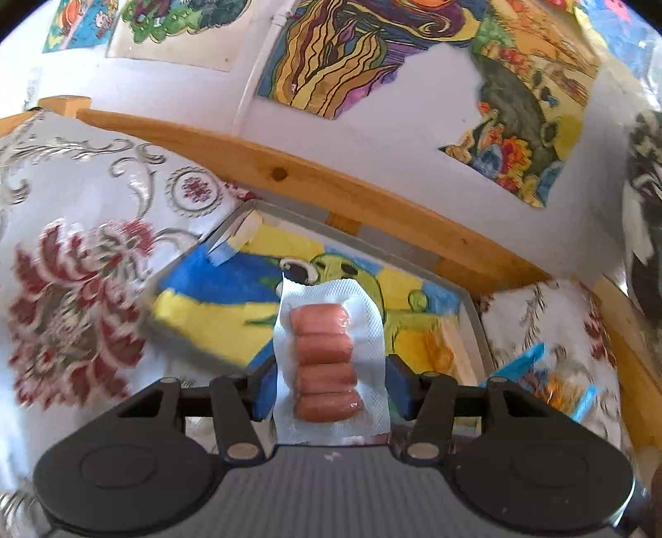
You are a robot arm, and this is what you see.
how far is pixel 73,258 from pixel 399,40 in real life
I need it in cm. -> Straight-line distance, pixel 399,40 to pixel 73,258: 48.4 cm.
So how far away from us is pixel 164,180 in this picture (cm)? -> In this image, the depth of pixel 164,180 is roughly 27.0 cm.
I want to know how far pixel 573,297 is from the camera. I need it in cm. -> The range from the camera to pixel 573,297 is 35.4 cm.
